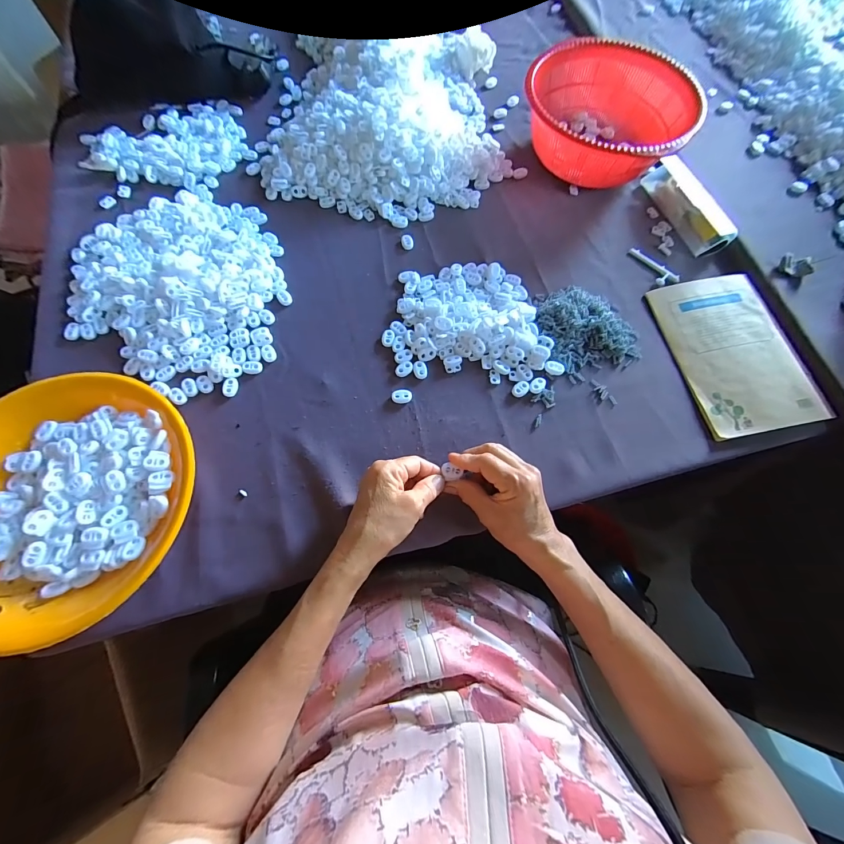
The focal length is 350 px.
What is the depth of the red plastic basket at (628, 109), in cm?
51.6
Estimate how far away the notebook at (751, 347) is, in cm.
42.7
